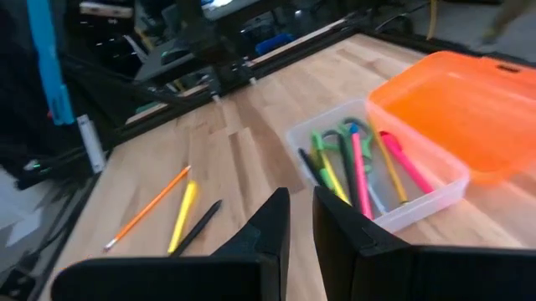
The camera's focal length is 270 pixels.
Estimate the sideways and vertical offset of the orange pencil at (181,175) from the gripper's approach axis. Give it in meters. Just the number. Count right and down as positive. [-0.176, 0.156]
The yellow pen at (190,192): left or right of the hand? left
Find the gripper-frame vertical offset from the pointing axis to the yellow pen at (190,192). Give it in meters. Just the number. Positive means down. 0.155
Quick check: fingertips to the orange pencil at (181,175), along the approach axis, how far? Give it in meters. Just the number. 0.346
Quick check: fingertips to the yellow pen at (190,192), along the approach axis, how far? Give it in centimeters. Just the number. 27.9
